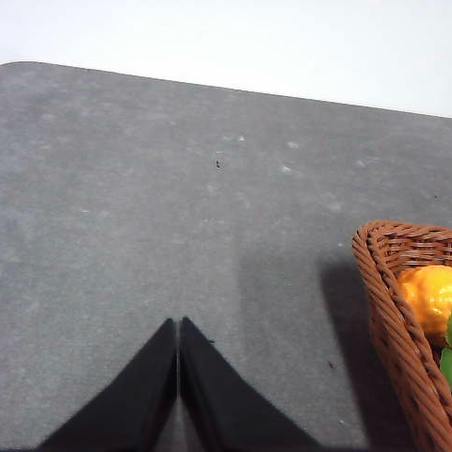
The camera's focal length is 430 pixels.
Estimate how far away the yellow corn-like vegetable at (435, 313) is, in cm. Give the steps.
Actual span ≈ 4.5 cm
Edge pixels: (435, 266), (435, 344)
Span in pixels = 344 - 266 = 78 px
Distance = focal length × actual span / span in pixels = 430 × 4.5 / 78 = 24.8 cm
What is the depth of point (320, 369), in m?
0.265
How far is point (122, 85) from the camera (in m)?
0.672
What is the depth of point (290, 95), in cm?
72.7
